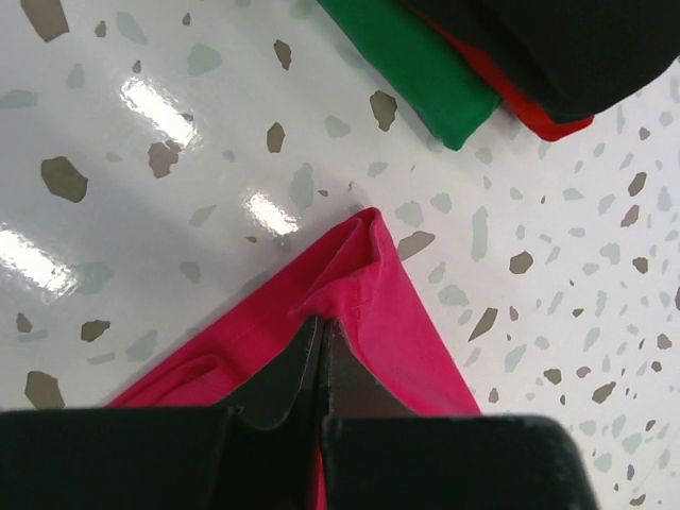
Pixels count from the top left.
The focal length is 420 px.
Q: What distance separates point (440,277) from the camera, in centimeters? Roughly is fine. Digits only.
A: 24
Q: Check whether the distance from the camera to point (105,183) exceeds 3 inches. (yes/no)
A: yes
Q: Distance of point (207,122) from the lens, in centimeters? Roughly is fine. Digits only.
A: 18
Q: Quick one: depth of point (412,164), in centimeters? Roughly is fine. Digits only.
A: 22
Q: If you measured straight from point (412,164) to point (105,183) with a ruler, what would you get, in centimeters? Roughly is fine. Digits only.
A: 15
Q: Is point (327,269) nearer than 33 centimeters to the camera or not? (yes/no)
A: yes
